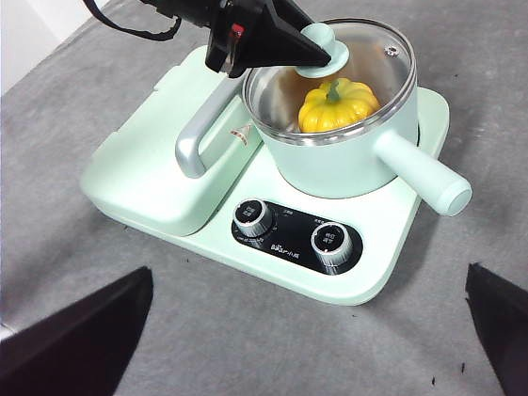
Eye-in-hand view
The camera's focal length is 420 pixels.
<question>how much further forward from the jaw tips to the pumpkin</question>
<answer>0.286 m</answer>
